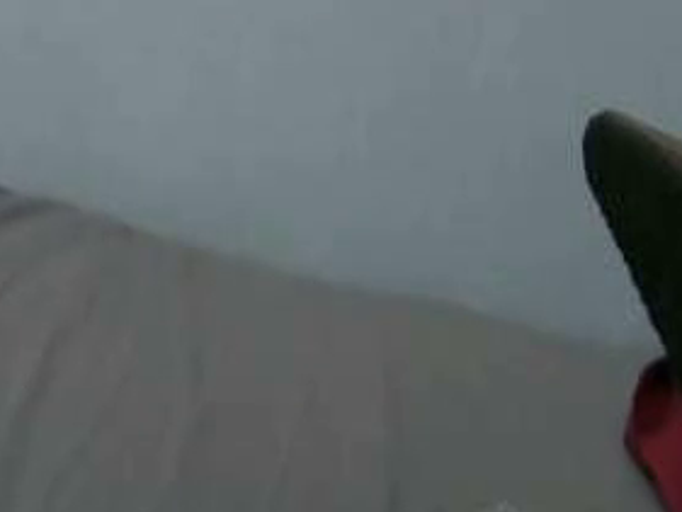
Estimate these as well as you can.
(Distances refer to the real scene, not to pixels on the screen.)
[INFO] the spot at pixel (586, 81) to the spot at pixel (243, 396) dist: 38.8 cm.
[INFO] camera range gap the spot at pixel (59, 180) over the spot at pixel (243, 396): 28.6 cm.
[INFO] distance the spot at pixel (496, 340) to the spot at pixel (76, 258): 37.8 cm.
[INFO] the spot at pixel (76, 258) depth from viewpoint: 72.5 cm.
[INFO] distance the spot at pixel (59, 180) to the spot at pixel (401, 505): 53.4 cm.
